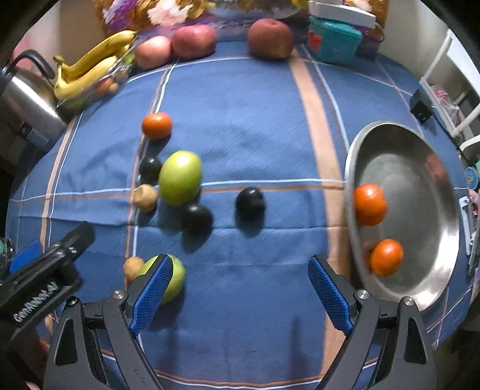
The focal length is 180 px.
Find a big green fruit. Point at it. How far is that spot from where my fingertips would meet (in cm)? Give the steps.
Where the fingertips would meet: at (240, 256), depth ≈ 12.9 cm
Big green fruit: at (180, 178), depth ≈ 14.6 cm
Ahead = object depth − fingertip depth = 14.6 − 12.9 = 1.7 cm
Right of the fingertips ≈ -5.0 cm
Down from the fingertips ≈ -6.0 cm
Total distance = √(ahead² + right² + down²) = √(1.7² + (-5.0)² + (-6.0)²) = 8.0 cm
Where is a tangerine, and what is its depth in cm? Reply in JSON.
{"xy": [157, 125], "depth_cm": 17.1}
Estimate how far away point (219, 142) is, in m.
0.19
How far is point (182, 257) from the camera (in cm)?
16.1
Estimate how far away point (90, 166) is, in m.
0.20
